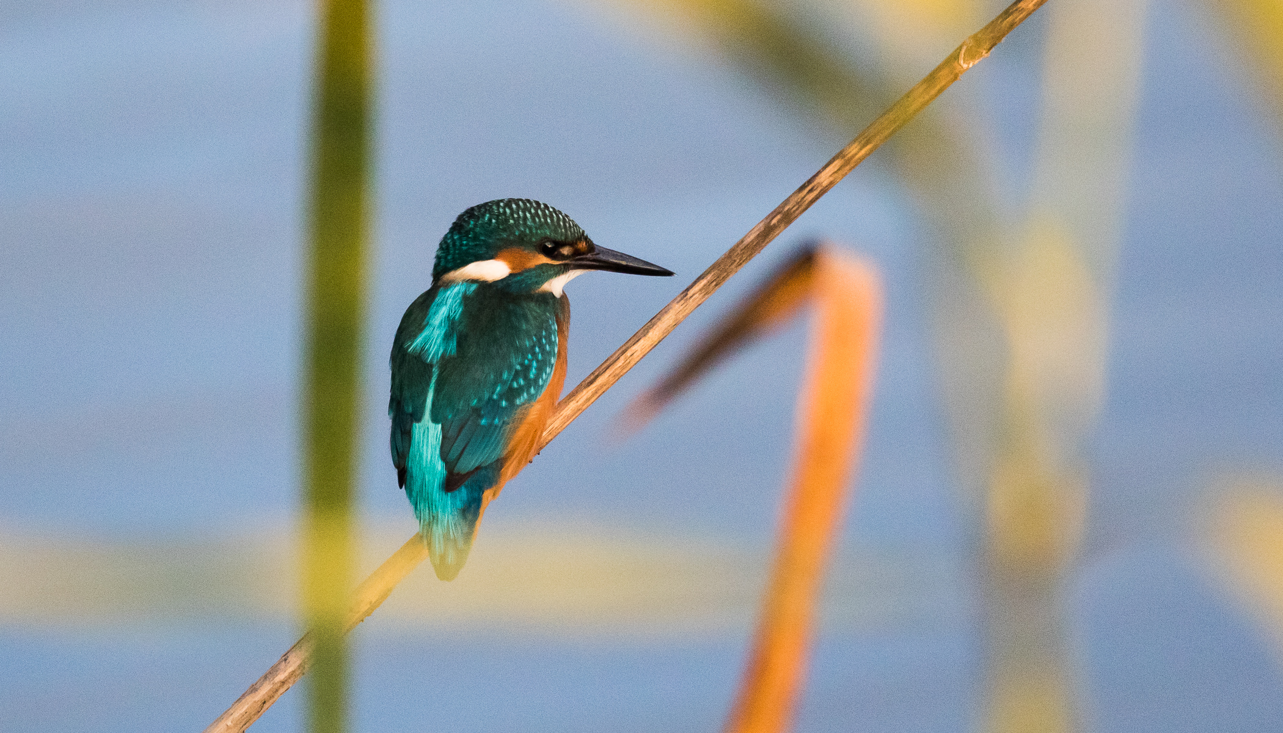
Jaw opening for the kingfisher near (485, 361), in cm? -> Looks like 5.2 cm.
